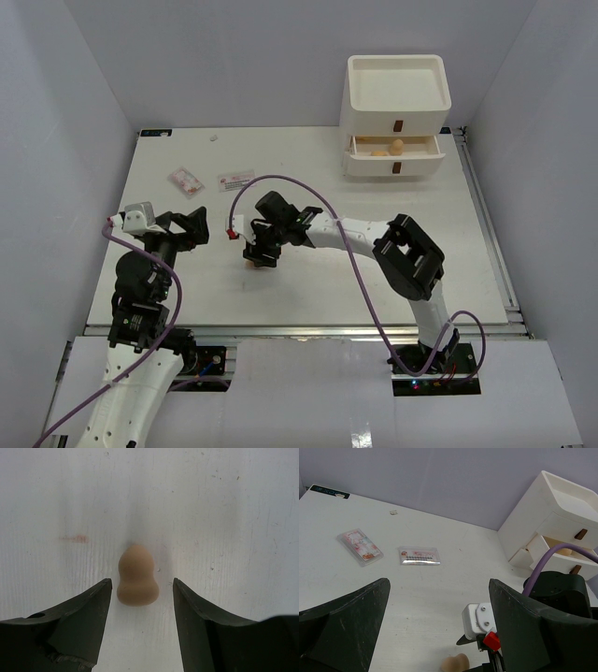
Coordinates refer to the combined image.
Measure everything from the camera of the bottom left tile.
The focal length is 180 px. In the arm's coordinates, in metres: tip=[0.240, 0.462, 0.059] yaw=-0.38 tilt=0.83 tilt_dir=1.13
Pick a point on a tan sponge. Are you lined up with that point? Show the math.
Tan sponge: at (137, 576)
Where the gripper would land if lowered vertically: (141, 581)
Error right in the picture ≈ -0.003 m
Error up in the picture ≈ 0.003 m
Picture right, in the arm's axes = (cos(yaw), sin(yaw)) = (cos(-0.38), sin(-0.38)) = (0.929, -0.371)
Picture up, in the arm's axes = (-sin(yaw), cos(yaw)) = (0.371, 0.929)
Move = error right * picture right + error up * picture up = -0.003 * (0.929, -0.371) + 0.003 * (0.371, 0.929) = (-0.002, 0.004) m
Target = tip + move = (0.240, 0.462) + (-0.002, 0.004) = (0.238, 0.466) m
Distance to move = sqrt((-0.002)^2 + 0.004^2) = 0.004 m
Lined up (within 0.02 m)? 0.004 < 0.02, so yes
